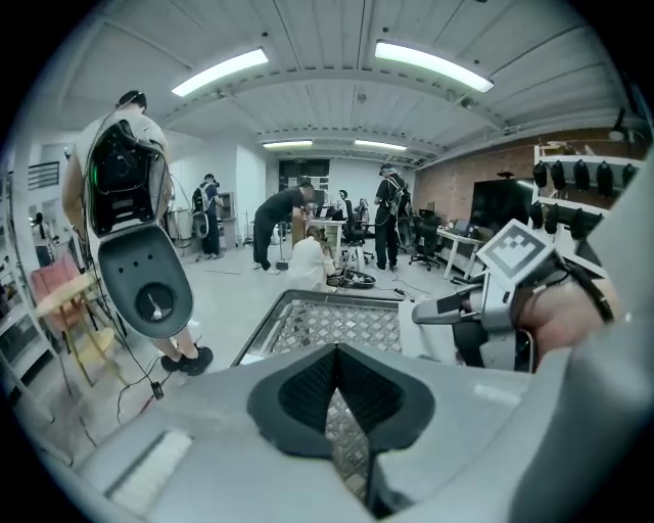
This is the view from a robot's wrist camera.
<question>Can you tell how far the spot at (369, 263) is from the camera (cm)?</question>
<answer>277.8</answer>
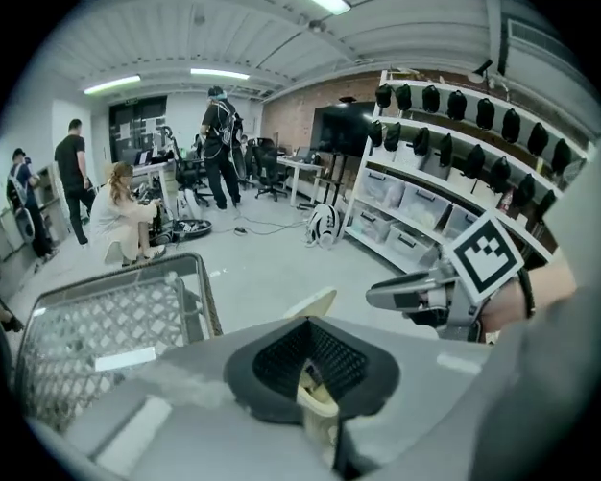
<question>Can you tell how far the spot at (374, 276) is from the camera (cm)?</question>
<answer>130.1</answer>
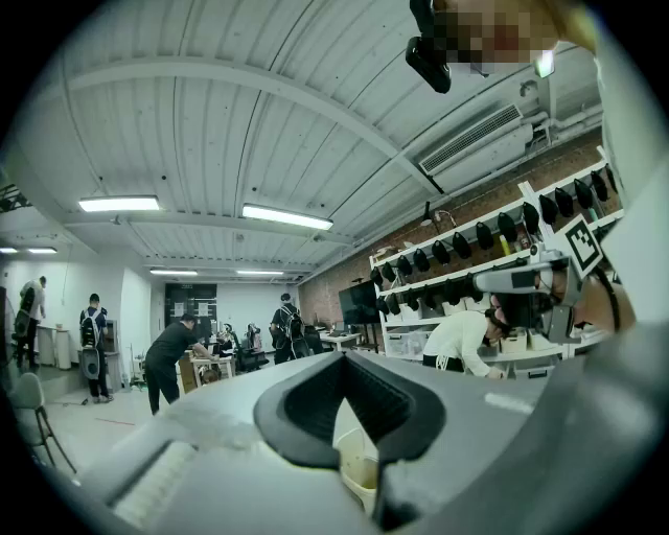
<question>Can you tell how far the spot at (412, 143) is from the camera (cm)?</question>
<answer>117.8</answer>
